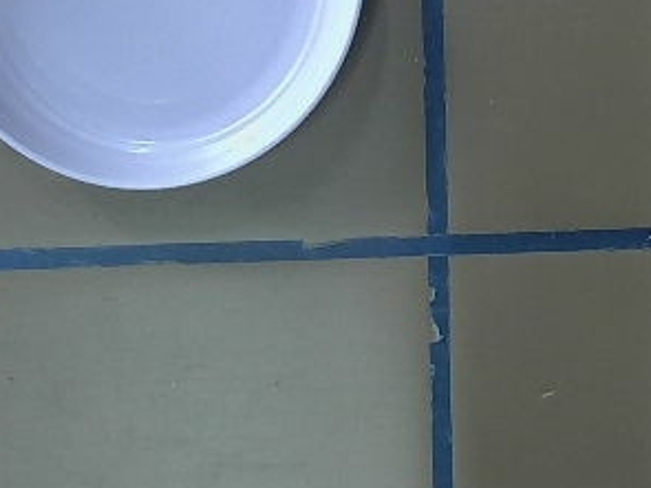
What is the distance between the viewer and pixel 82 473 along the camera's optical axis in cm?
50.4

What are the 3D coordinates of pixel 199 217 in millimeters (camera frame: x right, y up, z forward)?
(-60, 12, 493)

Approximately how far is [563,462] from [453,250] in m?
0.12

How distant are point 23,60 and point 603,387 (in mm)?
312

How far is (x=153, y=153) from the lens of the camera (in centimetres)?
47.9

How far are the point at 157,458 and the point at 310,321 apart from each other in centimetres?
10.2

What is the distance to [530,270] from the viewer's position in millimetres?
483

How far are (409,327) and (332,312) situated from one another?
3.8 centimetres

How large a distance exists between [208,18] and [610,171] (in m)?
0.20

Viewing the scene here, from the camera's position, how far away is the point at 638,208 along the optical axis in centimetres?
47.7

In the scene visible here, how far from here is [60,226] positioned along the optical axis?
0.50m

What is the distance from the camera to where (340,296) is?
19.30 inches

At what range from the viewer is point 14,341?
503mm

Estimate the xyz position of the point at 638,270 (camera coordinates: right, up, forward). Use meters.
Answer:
(0.148, -0.012, 0.479)

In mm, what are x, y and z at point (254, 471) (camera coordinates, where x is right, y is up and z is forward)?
(-35, -112, 498)

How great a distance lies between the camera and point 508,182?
48.1 cm

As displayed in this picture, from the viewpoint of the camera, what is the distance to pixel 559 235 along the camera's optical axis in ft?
1.58

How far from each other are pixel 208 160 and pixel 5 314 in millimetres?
128
